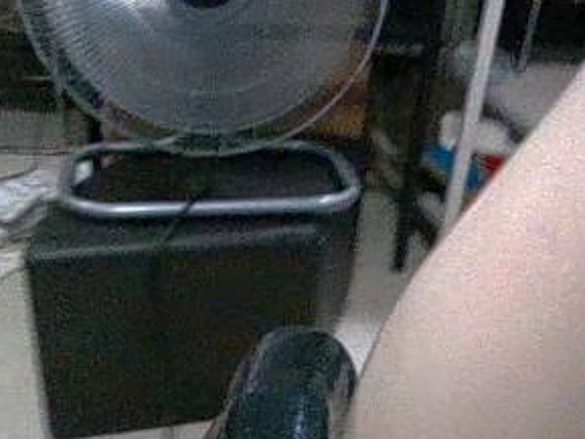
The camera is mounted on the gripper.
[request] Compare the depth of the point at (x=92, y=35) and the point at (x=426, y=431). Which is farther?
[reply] It would be the point at (x=92, y=35).
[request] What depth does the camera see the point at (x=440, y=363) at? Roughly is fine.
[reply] Around 6cm.
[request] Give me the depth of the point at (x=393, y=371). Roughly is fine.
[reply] I'd say 7cm.
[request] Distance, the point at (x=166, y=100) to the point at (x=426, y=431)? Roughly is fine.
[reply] Straight line: 95cm.
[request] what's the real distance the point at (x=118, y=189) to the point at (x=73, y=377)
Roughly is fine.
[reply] Roughly 24cm.
